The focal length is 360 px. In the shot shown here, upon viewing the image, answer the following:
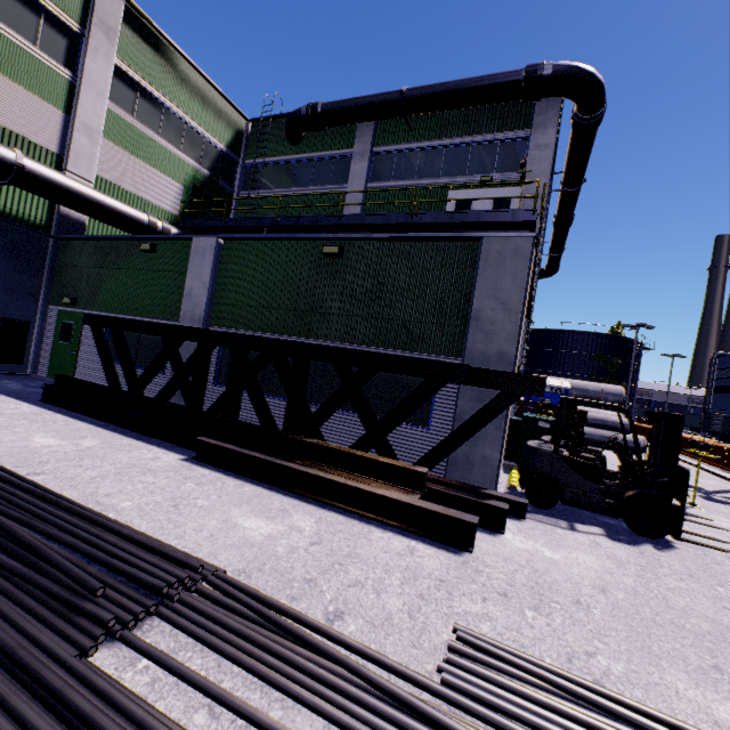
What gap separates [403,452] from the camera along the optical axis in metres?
7.75

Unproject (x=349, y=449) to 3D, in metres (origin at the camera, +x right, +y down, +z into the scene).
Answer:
(-0.26, 1.45, 6.22)

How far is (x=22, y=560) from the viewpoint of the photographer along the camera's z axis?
3.04 meters

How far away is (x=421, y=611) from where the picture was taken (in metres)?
3.35

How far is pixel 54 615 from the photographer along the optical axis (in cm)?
253

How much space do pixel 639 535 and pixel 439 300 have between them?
5559mm

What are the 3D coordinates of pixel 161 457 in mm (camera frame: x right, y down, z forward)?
(-3611, 1649, 6473)

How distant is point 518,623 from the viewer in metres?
3.40

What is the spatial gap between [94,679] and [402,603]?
2356mm

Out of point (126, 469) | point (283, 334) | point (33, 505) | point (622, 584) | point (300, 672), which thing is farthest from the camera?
point (283, 334)

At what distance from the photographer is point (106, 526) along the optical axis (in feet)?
11.8

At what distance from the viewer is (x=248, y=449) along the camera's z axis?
6410 millimetres

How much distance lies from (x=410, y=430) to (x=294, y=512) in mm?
3353

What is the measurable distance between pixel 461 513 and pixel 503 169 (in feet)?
50.0

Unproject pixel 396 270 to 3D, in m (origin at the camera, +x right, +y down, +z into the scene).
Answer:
(0.70, -2.09, 8.12)

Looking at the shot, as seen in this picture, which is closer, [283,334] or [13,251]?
[283,334]

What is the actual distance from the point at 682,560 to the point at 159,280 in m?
13.7

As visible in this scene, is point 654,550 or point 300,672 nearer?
point 300,672

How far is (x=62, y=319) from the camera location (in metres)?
12.9

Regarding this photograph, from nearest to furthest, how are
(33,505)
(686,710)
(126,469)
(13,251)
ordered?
(686,710), (33,505), (126,469), (13,251)

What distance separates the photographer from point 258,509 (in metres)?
4.99

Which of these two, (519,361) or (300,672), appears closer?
(300,672)

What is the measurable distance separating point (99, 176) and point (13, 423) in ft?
39.3
